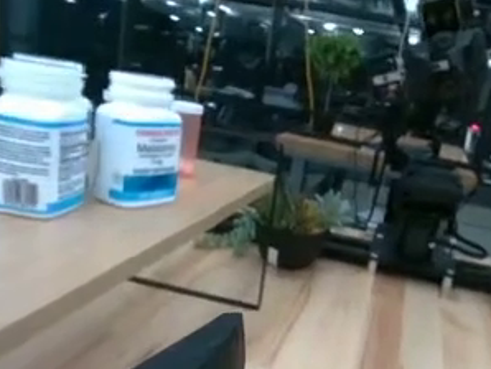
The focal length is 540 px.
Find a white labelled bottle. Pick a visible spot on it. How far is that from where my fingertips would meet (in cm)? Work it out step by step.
Where the fingertips would meet: pixel (376, 336), depth ≈ 11.0 cm
White labelled bottle: pixel (135, 121), depth ≈ 33.1 cm
Forward = object depth - fingertip depth = 33.1 - 11.0 = 22.1 cm
Right of the fingertips ≈ -12.9 cm
Down from the fingertips ≈ -9.5 cm
Distance = sqrt(forward^2 + right^2 + down^2) = sqrt(22.1^2 + (-12.9)^2 + (-9.5)^2) = 27.3 cm
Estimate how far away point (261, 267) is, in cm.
69.0
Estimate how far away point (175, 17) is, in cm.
348.9
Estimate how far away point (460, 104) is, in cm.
61.9
